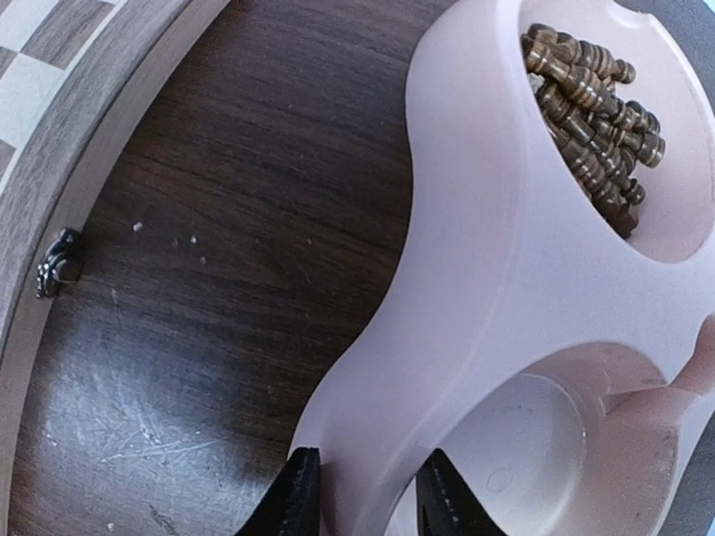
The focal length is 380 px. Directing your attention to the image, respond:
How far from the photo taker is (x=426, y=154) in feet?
0.411

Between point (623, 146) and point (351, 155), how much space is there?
0.129 meters

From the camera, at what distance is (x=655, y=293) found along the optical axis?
0.312 ft

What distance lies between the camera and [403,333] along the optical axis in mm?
102

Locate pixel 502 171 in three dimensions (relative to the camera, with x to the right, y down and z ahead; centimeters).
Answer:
(3.5, -2.4, 9.0)

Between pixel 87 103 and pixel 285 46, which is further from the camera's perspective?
pixel 285 46

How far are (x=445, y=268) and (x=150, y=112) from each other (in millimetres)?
117

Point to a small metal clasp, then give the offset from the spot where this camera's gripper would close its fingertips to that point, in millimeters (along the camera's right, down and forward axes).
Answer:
[58,262], offset (-101, -55, 4)

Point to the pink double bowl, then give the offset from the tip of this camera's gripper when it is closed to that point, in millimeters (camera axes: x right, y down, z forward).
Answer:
(503, 257), offset (31, -56, -8)

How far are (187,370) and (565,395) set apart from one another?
0.490ft

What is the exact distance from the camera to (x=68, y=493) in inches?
3.90

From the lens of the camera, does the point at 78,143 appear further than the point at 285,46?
No

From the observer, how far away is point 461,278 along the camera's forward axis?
0.092 metres

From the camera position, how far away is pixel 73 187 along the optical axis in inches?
3.70

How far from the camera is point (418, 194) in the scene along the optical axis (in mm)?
129

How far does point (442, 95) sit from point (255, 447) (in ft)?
0.443

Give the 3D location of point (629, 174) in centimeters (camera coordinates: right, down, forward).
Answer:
(12.8, -4.3, 14.8)

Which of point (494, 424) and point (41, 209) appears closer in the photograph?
point (41, 209)

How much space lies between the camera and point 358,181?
13.2 centimetres
